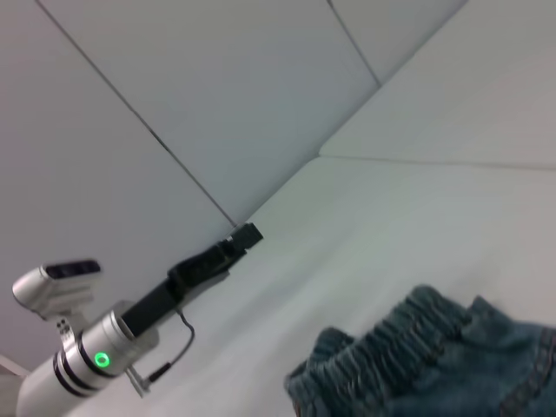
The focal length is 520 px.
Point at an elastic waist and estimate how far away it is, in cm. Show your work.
Location: (348, 373)
Edge pixels: (291, 398), (466, 310)
Apparent size = sqrt((466 - 291)^2 + (398 - 310)^2) = 196 px
True size: about 13.2 cm
Distance = focal length * true size / apparent size = 520 * 13.2 / 196 = 35.0 cm
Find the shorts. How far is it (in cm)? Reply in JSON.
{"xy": [440, 358], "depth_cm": 33.5}
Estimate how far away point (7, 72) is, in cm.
73.9
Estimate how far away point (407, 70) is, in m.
1.007
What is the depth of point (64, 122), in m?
0.785
